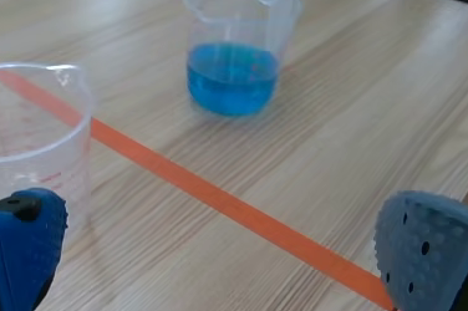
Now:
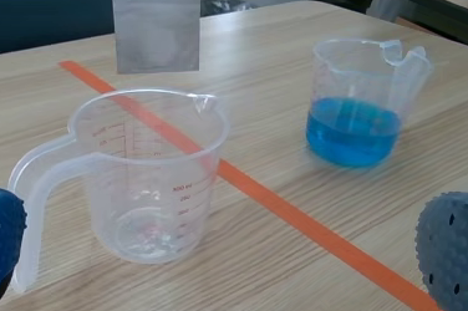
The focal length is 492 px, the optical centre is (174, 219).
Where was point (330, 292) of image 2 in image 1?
[222, 255]
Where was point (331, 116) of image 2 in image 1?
[209, 64]
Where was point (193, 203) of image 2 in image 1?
[68, 189]
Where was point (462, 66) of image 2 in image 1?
out of view
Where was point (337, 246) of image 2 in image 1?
[227, 205]
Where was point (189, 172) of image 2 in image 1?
[55, 161]
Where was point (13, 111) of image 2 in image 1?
out of view
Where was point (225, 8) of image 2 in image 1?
out of view
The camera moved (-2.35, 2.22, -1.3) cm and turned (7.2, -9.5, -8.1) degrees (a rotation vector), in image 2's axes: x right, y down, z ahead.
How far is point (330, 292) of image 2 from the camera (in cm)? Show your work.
In image 1: (222, 255)
Lens distortion: small
Without the rotation = (222, 255) rotated by (-7.2, 9.5, 8.1) degrees = (298, 333)
Parallax in y = 333 - 292 = 41 px
Pixels from centre = 333 - 219 = 114 px
Depth = (focal length * move down - pixels from centre * move ahead) / parallax = (492 * 2.22 - 114 * (-1.3)) / 41 = (1092.24 - (-148.2)) / 41 = 1240.44 / 41 = 30.3 cm
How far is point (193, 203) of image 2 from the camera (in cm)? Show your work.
In image 1: (68, 189)
Lens distortion: small
Without the rotation = (68, 189) rotated by (-7.2, 9.5, 8.1) degrees = (152, 242)
Parallax in x = 152 - 193 = -41 px
Pixels from centre = 152 - 174 = -22 px
Depth = (focal length * move right - pixels from centre * move ahead) / parallax = (492 * (-2.35) - (-22) * (-1.3)) / (-41) = (-1156.2 - 28.6) / (-41) = -1184.8 / (-41) = 28.9 cm
